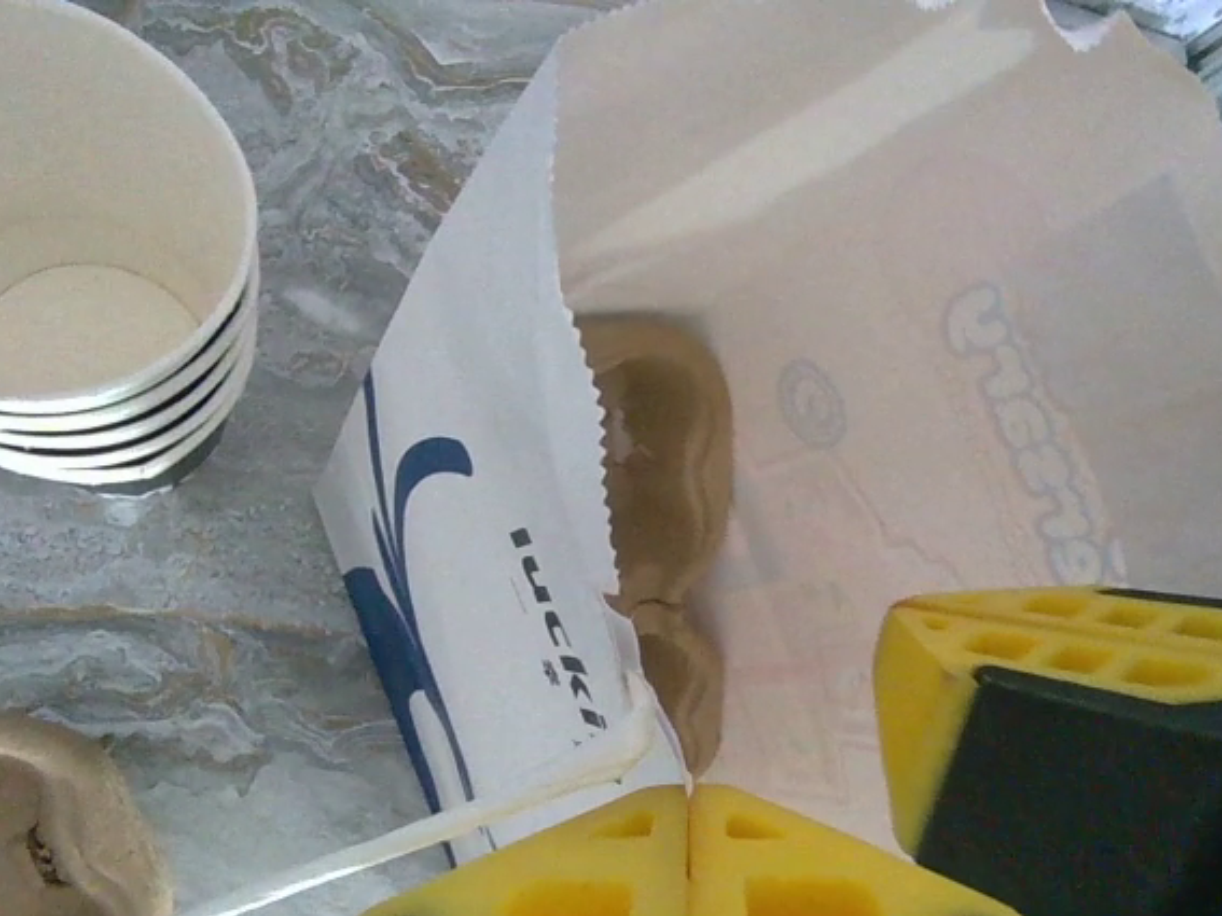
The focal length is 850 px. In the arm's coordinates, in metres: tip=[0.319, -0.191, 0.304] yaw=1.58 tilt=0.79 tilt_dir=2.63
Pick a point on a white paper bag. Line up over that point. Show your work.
White paper bag: at (953, 238)
Going straight down, the gripper lands at: (373, 739)
Offset right in the picture ≈ 0.093 m
Offset up in the picture ≈ 0.121 m
Picture right, in the arm's axes = (cos(yaw), sin(yaw)) = (cos(1.58), sin(1.58)) = (-0.009, 1.000)
Picture up, in the arm's axes = (-sin(yaw), cos(yaw)) = (-1.000, -0.009)
Move = offset right · picture right + offset up · picture up = 0.093 · (-0.009, 1.000) + 0.121 · (-1.000, -0.009) = (-0.122, 0.092) m
New position = tip + move = (0.319, -0.191) + (-0.122, 0.092) = (0.197, -0.099) m
Length of the move = √((-0.122)² + 0.092²) = 0.153 m
Lined up already (within 0.02 m)? 0.153 ≥ 0.02, so no
